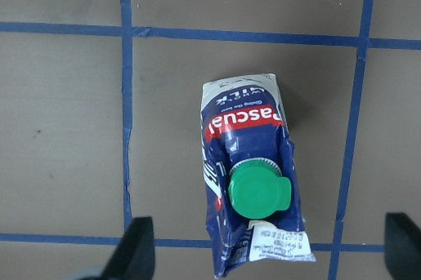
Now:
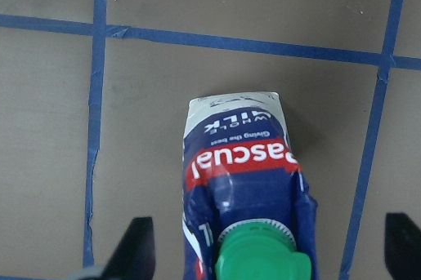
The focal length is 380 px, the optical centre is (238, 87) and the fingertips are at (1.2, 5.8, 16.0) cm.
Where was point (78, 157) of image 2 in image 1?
[115, 135]
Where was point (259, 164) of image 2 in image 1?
[255, 122]
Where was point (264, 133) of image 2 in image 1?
[258, 102]
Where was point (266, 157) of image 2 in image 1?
[259, 118]
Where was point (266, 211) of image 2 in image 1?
[260, 152]
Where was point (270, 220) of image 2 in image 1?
[263, 158]
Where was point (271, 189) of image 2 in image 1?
[263, 138]
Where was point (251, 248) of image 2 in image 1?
[251, 175]
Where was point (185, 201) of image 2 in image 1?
[206, 149]
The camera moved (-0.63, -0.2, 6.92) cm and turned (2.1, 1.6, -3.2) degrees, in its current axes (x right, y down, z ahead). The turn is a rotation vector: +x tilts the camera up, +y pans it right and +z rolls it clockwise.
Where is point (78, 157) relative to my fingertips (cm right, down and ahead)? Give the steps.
Match in image 1: (115, 135)
Lens distortion: small
Without the rotation = (115, 135) rotated by (-2.1, -1.6, 3.2) degrees = (100, 142)
Disparity in x = 100 - 78 = 22 px
Pixels from centre = 100 - 238 = -138 px
Depth = (focal length · move right - pixels from centre · move ahead) / disparity = (380 · (-0.63) - (-138) · 6.92) / 22 = (-239.4 - (-954.96)) / 22 = 715.56 / 22 = 32.5 cm
Right of the camera = (x - centre x) · depth / focal length = (78 - 238) · 32.5 / 380 = -13.7 cm
Down from the camera = (y - centre y) · depth / focal length = (157 - 87) · 32.5 / 380 = 6.0 cm
From the fingertips = (right, down, depth) - fingertips = (-13.7, 6.0, 32.5) - (1.2, 5.8, 16.0) = (-14.9, 0.2, 16.5) cm
Between the fingers? no
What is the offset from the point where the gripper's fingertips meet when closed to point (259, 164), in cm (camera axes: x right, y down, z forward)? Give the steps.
Match in image 1: (255, 122)
Lens distortion: small
Without the rotation = (255, 122) rotated by (-2.1, -1.6, 3.2) degrees = (242, 137)
Disparity in y = 137 - 164 = -27 px
Pixels from centre = 137 - 87 = 50 px
Depth = (focal length · move down - pixels from centre · move ahead) / disparity = (380 · (-0.2) - 50 · 6.92) / (-27) = (-76 - 346) / (-27) = -422 / (-27) = 15.6 cm
Right of the camera = (x - centre x) · depth / focal length = (259 - 238) · 15.6 / 380 = 0.9 cm
Down from the camera = (y - centre y) · depth / focal length = (164 - 87) · 15.6 / 380 = 3.2 cm
From the fingertips = (right, down, depth) - fingertips = (0.9, 3.2, 15.6) - (1.2, 5.8, 16.0) = (-0.3, -2.6, -0.4) cm
Between the fingers? no
